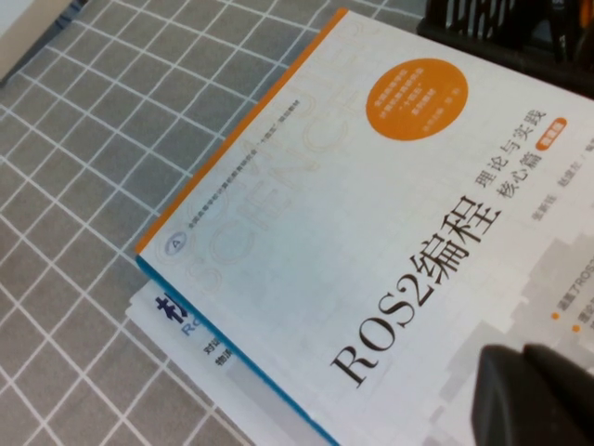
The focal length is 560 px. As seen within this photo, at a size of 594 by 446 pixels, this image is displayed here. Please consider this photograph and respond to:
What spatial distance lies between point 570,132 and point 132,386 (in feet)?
0.947

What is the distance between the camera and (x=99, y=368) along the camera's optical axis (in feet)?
1.232

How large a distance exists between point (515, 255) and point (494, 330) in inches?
1.33

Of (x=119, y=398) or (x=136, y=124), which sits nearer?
(x=119, y=398)

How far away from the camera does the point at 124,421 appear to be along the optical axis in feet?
1.155

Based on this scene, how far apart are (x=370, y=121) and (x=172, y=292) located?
0.136 meters

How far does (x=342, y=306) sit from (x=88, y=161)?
0.300m

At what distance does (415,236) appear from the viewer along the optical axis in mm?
257

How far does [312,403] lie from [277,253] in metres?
0.075

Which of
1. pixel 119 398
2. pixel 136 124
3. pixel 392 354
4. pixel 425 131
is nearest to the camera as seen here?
pixel 392 354

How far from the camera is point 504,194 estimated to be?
0.252 m

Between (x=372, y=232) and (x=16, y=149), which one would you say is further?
(x=16, y=149)

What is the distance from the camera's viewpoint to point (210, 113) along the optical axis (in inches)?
17.50

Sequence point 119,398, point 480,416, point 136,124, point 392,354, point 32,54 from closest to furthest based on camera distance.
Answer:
point 480,416 → point 392,354 → point 119,398 → point 136,124 → point 32,54

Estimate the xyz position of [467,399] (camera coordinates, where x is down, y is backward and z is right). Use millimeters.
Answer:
(63, -219, 66)

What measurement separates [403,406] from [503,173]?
0.371 ft

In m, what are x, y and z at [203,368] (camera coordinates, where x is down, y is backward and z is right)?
(0.071, -0.300, -0.049)

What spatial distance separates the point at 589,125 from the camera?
252mm

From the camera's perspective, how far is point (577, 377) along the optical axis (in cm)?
9.9

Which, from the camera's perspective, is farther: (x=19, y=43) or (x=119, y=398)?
(x=19, y=43)

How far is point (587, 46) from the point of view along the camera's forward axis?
26.5 centimetres

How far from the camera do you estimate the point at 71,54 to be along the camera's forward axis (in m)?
0.537

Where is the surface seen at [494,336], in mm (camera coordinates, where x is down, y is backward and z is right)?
(41, -226, 79)
